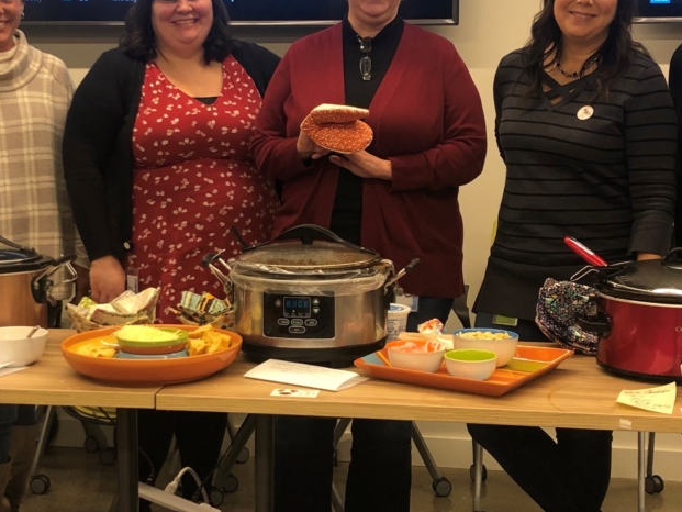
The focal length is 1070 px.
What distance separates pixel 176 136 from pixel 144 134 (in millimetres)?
81

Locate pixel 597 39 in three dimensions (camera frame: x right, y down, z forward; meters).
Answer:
(0.59, -0.50, 2.47)

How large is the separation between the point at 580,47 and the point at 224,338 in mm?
1096

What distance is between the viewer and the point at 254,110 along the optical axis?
109 inches

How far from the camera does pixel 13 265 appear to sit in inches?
83.2

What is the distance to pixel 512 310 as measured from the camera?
246 centimetres

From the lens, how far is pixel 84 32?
12.8 ft

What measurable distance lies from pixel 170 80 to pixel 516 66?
0.88m

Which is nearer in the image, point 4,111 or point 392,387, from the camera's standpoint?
point 392,387

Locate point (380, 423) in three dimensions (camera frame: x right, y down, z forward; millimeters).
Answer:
(99, 420, 2692)

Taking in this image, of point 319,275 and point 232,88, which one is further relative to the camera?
point 232,88

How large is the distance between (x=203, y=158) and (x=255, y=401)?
1030 mm

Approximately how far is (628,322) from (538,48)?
815 mm

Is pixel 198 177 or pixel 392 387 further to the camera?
pixel 198 177

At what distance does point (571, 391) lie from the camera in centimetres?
193

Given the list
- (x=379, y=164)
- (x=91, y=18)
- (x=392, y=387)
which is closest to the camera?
(x=392, y=387)

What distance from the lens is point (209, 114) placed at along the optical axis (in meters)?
2.70

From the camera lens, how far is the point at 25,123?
2.78 metres

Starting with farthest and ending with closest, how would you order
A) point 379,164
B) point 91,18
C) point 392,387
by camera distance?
point 91,18 > point 379,164 > point 392,387

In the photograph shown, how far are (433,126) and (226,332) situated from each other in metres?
0.78

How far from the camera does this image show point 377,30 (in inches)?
103

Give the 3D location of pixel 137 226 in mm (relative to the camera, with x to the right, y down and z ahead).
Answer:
(-525, -76, 2748)

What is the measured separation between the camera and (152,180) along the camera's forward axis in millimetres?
2722
